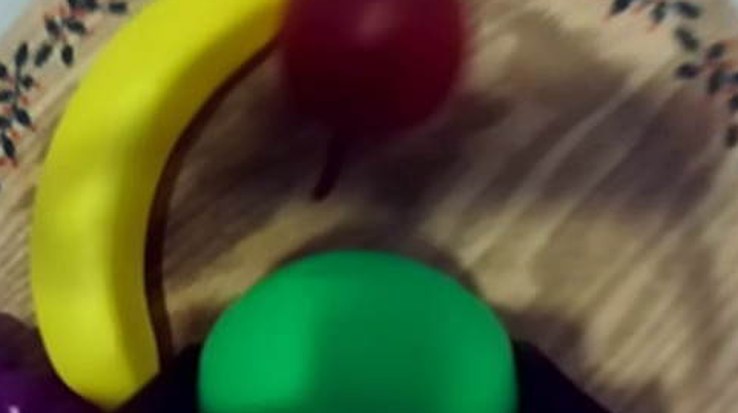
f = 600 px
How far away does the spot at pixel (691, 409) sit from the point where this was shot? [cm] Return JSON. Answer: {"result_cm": 14.2}
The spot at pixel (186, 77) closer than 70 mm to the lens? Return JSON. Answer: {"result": false}
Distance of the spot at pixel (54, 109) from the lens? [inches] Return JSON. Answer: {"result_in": 6.6}
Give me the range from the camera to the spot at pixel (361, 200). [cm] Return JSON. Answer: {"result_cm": 16.2}
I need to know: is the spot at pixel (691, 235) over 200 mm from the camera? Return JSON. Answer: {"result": false}
